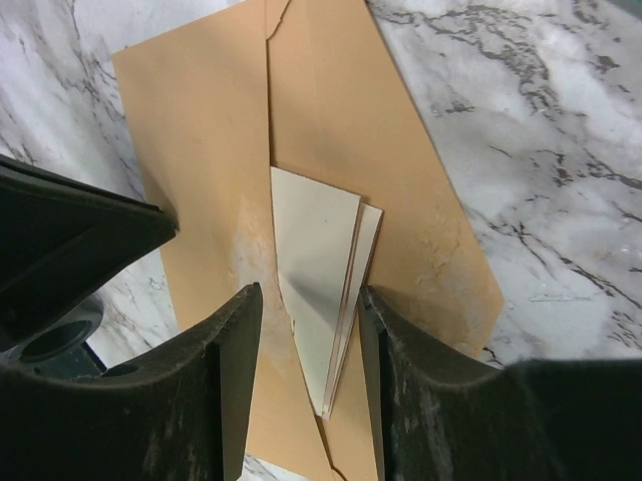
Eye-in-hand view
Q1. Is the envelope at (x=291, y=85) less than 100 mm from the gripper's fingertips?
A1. Yes.

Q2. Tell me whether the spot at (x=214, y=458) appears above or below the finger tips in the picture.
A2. Below.

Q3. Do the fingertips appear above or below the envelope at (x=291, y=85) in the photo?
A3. Below.

